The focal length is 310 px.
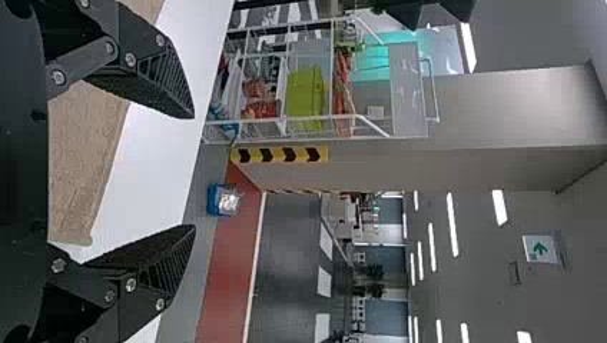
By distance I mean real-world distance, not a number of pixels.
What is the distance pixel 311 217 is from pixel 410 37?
3859mm

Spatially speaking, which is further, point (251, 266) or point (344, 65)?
point (251, 266)

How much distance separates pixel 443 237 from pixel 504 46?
4676 millimetres

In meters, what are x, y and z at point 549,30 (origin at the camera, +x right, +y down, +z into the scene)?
(2.168, -1.258, 2.773)

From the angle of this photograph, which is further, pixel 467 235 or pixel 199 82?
pixel 467 235

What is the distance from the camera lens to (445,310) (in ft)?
22.499

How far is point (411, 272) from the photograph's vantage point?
471.60 inches

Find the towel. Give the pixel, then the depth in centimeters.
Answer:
(82, 157), 38.1 centimeters

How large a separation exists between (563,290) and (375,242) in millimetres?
10763

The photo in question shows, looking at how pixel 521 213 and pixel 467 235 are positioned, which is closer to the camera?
pixel 521 213

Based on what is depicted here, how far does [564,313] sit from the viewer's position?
2587 mm

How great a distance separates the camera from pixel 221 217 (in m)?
2.434

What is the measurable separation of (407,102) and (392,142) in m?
0.466

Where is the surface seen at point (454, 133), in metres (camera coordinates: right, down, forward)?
(1.048, -0.262, 2.217)

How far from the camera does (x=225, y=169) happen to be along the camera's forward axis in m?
2.479

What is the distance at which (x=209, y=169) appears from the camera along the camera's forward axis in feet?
7.298

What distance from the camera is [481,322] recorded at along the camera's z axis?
4.607 metres

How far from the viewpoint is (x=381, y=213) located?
13225mm
